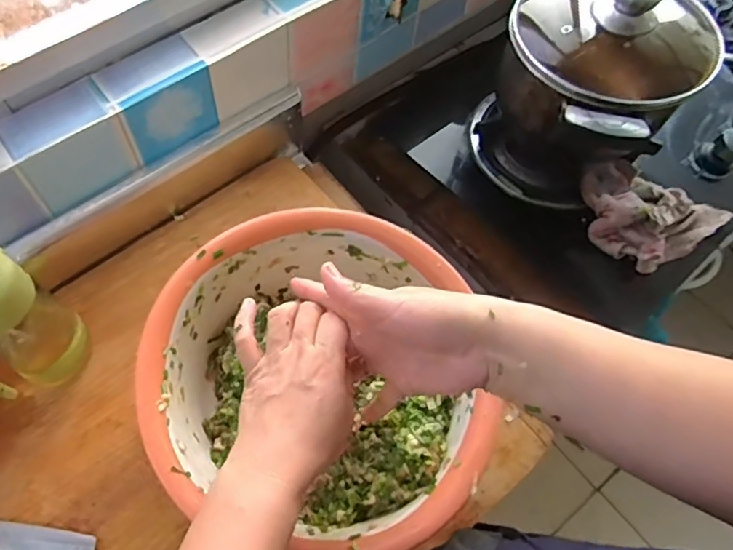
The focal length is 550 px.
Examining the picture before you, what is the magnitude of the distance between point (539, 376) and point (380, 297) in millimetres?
105

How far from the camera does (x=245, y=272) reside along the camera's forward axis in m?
0.530

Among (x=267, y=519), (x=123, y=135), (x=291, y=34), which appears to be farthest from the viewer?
(x=291, y=34)

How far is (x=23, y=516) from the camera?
468mm

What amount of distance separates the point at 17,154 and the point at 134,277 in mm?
185

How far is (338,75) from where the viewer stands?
68.6 cm

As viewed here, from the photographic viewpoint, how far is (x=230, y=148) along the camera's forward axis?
640mm

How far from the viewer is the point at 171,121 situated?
21.32 inches

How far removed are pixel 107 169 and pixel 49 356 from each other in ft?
0.630

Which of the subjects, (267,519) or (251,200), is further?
(251,200)

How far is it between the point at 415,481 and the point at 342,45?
49.1 cm

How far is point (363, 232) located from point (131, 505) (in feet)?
1.084

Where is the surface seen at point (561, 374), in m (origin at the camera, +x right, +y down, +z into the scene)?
(0.112, 0.058, 0.341)

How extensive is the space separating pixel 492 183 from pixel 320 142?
13.49 inches

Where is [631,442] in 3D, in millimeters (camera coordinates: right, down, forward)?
(150, 96, 340)

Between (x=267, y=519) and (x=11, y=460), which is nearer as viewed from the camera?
(x=267, y=519)

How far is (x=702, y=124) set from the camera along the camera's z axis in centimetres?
83.1

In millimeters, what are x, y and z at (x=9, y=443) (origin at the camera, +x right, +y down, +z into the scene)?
(-341, 161, 493)

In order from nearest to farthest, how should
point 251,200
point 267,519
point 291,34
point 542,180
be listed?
point 267,519, point 291,34, point 251,200, point 542,180

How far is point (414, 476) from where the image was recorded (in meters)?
0.440

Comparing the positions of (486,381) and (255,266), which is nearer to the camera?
(486,381)

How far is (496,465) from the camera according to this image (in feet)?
1.794

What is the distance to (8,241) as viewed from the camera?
1.637 ft
